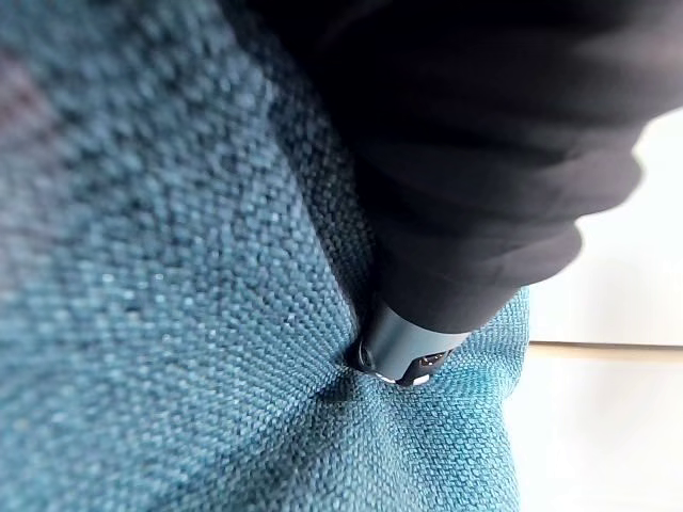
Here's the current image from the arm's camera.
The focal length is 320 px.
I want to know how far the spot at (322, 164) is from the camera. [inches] Somewhere near 2.8in.
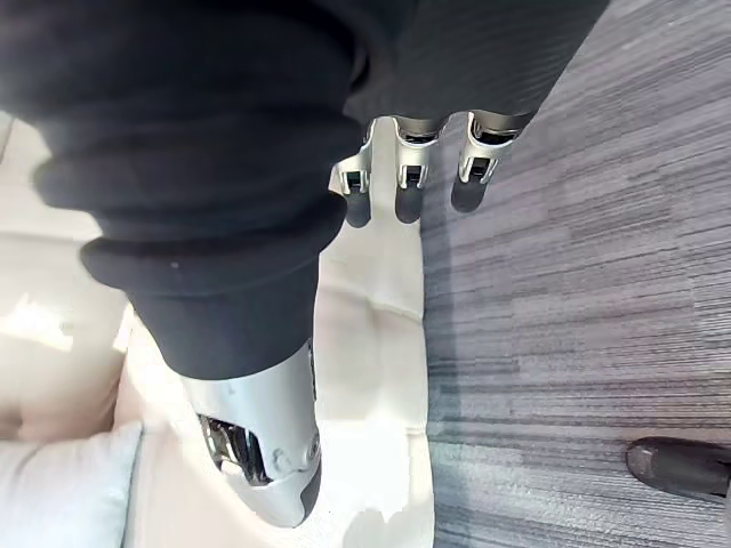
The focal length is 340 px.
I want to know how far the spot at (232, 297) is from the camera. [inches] Somewhere near 2.5in.
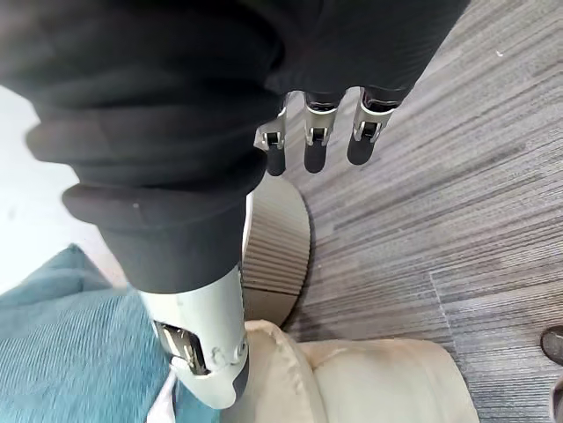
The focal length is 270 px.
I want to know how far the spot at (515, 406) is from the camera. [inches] Somewhere near 17.2in.
